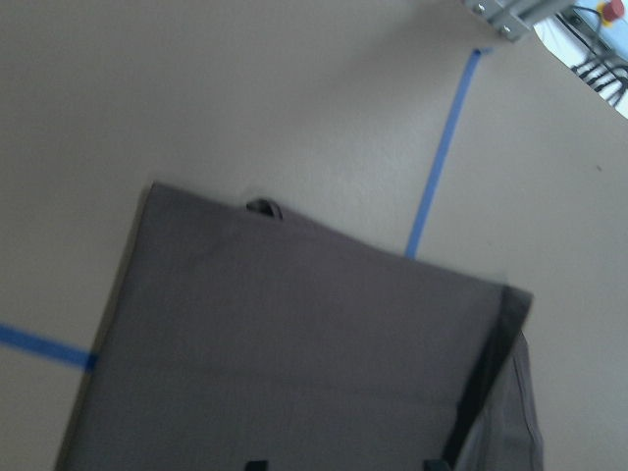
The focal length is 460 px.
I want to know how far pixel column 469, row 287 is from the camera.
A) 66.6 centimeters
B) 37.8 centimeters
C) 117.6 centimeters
B) 37.8 centimeters
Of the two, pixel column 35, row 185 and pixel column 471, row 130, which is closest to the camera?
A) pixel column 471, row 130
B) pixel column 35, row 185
B) pixel column 35, row 185
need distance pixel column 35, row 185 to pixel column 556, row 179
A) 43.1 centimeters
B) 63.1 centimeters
A) 43.1 centimeters
